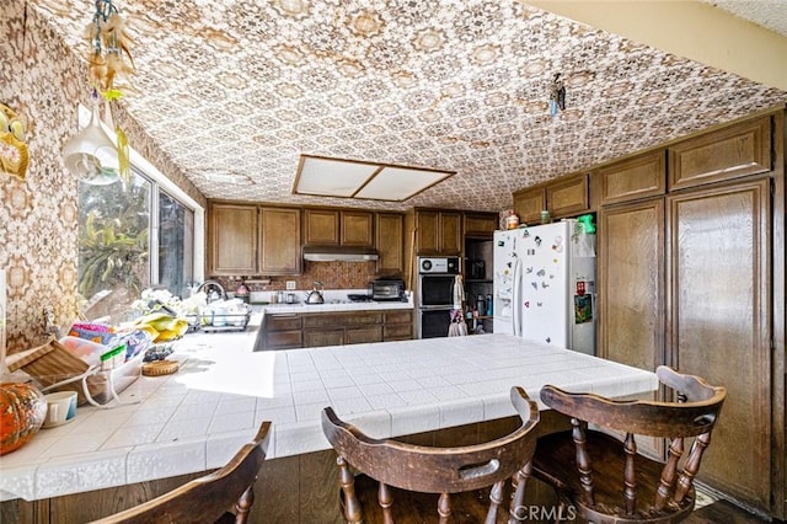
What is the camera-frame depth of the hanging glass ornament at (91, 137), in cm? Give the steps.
Edges: (94, 91), (109, 184)
Physical span parallel to the image plane: about 31.6 cm
Apparent span = sqrt((109 - 94)^2 + (184 - 91)^2) = 94 px
Focal length: about 320 px
Distance = focal length * physical span / apparent span = 320 * 31.6 / 94 = 107.6 cm
